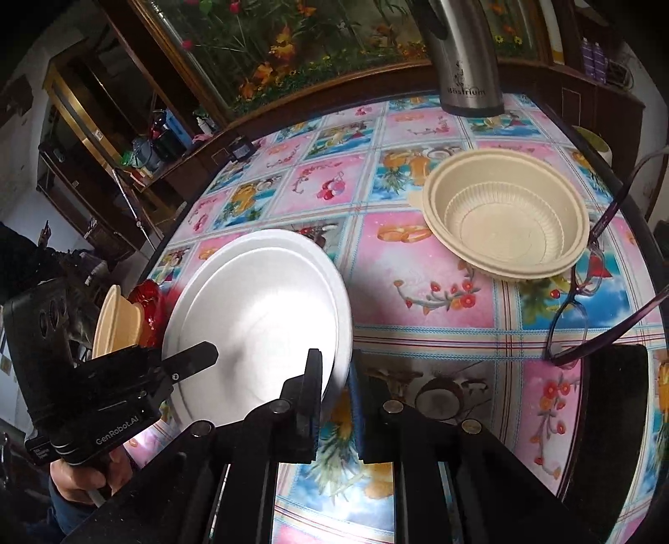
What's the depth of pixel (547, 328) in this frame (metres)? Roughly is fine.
0.14

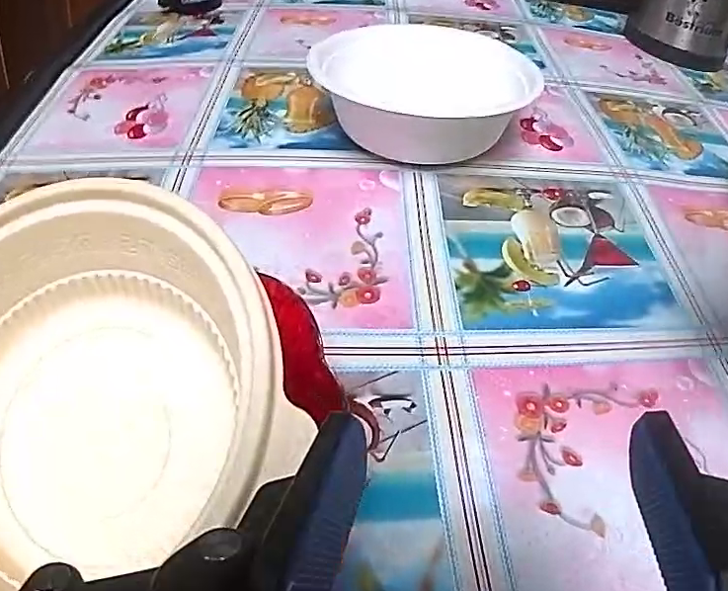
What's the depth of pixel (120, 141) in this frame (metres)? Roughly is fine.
0.38

